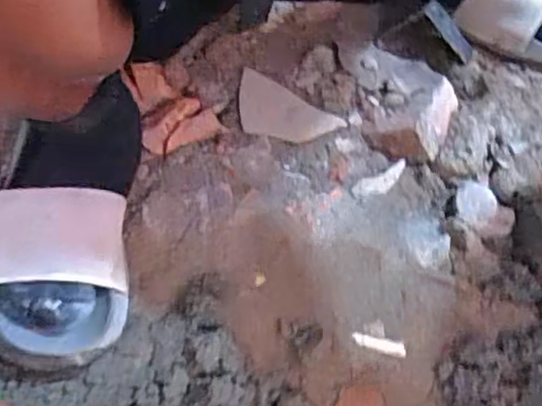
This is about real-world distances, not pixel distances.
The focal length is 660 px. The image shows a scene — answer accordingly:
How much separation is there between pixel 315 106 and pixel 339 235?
0.474ft

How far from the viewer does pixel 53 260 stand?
49.0 centimetres

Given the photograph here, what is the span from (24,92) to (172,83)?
30.1 centimetres

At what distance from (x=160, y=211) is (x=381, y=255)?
196 mm

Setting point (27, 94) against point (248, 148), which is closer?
point (27, 94)

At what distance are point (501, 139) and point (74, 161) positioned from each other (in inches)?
14.94

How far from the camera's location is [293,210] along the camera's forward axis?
0.572m

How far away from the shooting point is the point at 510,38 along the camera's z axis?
65.3 cm

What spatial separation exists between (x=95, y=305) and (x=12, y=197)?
10.4 cm

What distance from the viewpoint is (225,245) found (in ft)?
1.817

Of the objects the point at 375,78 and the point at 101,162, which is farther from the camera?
the point at 375,78

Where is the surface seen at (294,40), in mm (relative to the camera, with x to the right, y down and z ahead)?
(25, -168, 683)

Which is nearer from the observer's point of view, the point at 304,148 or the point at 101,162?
the point at 101,162

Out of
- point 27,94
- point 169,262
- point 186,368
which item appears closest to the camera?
point 27,94

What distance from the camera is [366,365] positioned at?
1.652 ft

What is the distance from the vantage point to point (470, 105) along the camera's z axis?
63.9cm

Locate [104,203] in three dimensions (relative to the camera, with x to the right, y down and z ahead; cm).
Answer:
(-12.9, 0.0, 51.9)

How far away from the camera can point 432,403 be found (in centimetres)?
48.6

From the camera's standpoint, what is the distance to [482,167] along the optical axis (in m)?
0.597

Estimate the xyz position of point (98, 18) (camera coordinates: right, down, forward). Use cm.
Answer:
(-8.3, -8.9, 32.3)

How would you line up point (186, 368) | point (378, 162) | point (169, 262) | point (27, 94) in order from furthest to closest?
point (378, 162) → point (169, 262) → point (186, 368) → point (27, 94)

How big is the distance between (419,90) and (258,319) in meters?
0.272

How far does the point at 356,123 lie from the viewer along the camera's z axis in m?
0.621
